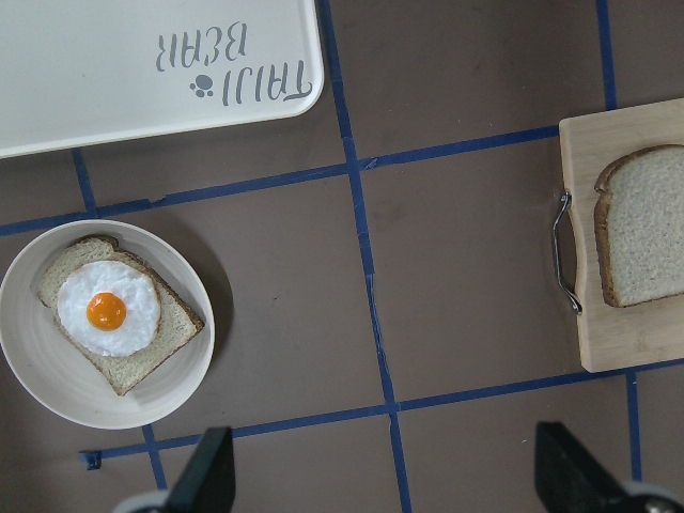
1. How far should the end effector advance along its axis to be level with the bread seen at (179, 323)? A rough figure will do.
30 cm
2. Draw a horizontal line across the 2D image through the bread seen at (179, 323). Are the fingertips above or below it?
below
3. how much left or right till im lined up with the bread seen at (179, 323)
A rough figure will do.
17 cm to the left
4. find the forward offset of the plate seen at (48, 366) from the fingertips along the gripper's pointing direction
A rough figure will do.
31 cm
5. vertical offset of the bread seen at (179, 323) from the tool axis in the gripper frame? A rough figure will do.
3 cm down
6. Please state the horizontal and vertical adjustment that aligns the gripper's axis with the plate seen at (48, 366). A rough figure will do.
30 cm to the left and 8 cm down
